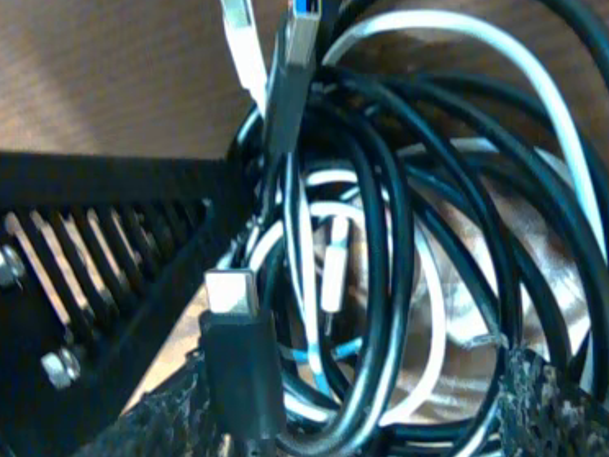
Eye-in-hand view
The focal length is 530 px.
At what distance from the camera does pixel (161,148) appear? The depth is 7.0 in.
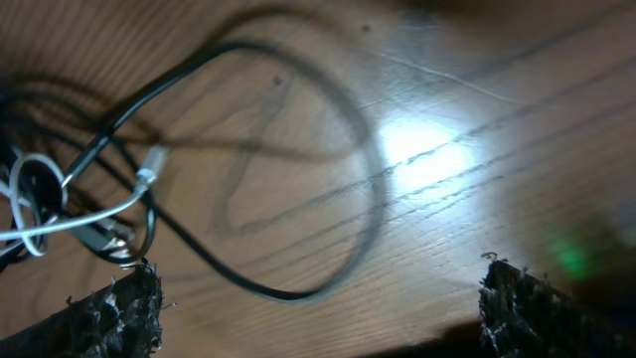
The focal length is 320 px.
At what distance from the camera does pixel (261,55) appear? The depth is 5.5 in.
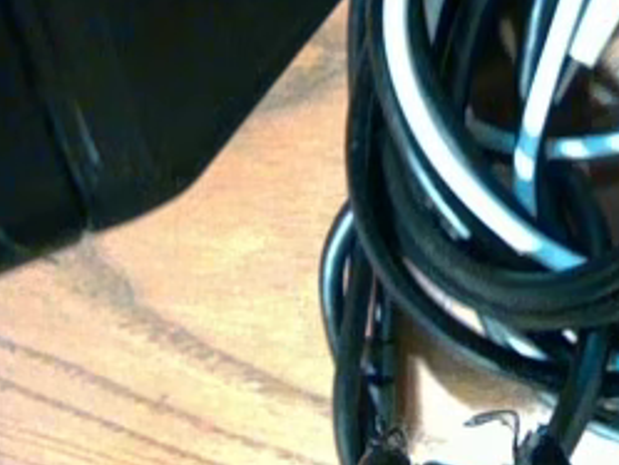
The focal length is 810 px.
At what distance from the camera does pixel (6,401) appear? The depth is 9.7 in.
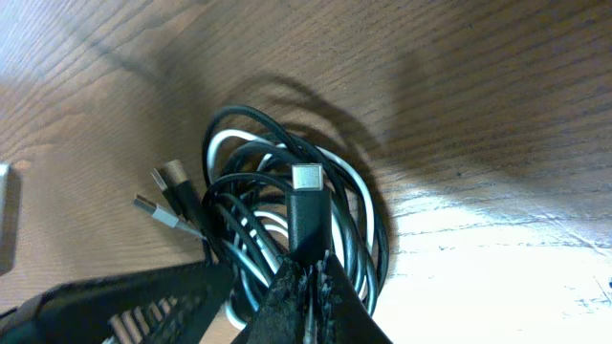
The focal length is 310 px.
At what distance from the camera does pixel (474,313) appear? The depth is 4.9 in.
